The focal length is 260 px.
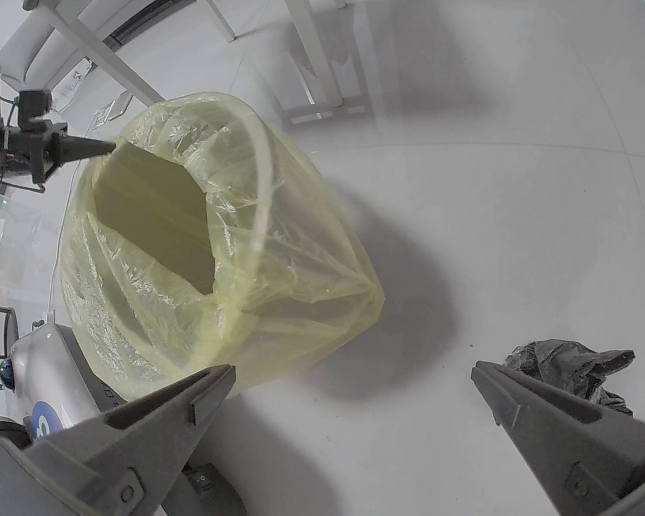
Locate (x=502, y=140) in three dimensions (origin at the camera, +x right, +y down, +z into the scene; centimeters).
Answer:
(27.2, -17.8, 30.9)

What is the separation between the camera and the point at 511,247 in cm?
28.6

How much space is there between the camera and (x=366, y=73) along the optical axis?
409 mm

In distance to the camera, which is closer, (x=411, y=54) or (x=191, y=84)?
(x=411, y=54)

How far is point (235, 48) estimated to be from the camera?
57.1cm

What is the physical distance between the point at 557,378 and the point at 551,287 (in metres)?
0.177

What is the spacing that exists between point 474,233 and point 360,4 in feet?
2.101

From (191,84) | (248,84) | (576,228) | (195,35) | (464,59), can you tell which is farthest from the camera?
(195,35)

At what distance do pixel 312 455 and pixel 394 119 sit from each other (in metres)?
0.535

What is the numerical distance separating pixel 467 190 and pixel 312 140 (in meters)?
0.266

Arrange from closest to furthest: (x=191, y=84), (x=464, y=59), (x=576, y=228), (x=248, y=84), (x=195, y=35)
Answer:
(x=576, y=228) → (x=464, y=59) → (x=248, y=84) → (x=191, y=84) → (x=195, y=35)

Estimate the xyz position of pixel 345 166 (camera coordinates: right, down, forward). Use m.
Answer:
(0.035, -0.143, 0.385)

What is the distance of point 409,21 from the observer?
407mm

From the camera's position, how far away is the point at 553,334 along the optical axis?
0.816 feet

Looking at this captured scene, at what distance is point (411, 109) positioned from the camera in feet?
1.202

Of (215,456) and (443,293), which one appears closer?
(443,293)

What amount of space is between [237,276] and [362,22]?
0.652 metres

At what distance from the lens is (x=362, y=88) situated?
1.329 feet

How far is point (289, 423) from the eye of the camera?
34.4 cm

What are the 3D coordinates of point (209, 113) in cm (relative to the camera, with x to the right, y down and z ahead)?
(-7.3, -8.9, 14.1)

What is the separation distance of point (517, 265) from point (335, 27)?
62.8cm

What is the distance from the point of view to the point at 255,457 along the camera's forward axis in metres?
0.351

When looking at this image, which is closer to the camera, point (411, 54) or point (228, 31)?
point (411, 54)
